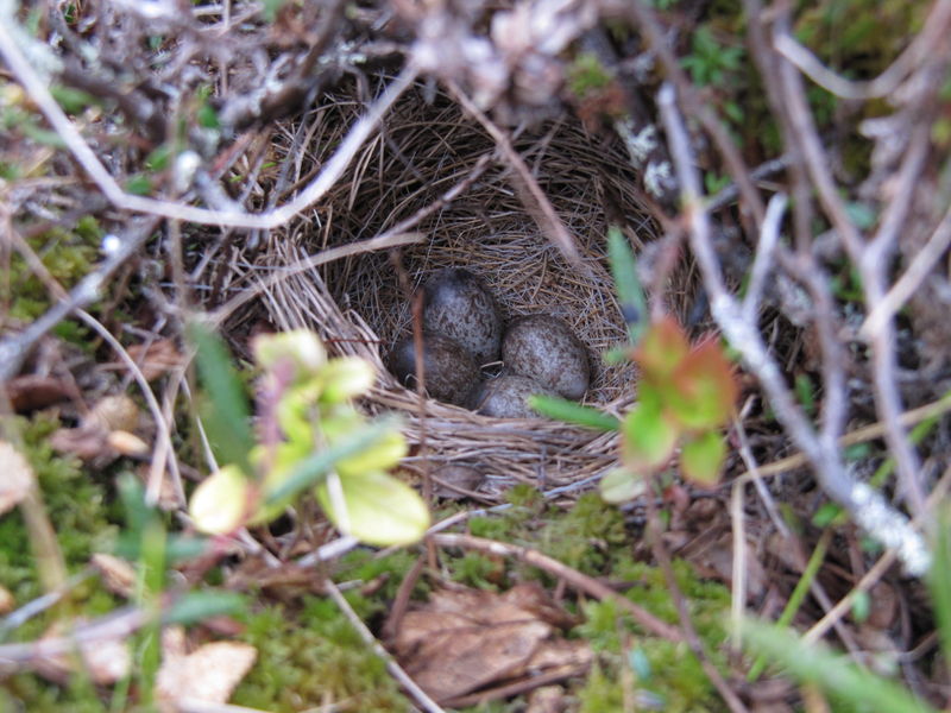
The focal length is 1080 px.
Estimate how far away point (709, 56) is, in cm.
11.4
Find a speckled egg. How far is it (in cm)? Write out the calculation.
Location: (463, 313)
Endpoints: (433, 273), (497, 359)
Apparent size = √((497 − 433)² + (359 − 273)²) = 107 px
True size ≈ 2.2 cm
Depth = focal length × true size / apparent size = 1080 × 2.2 / 107 = 22.2 cm
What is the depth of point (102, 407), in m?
0.125
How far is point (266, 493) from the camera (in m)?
0.104
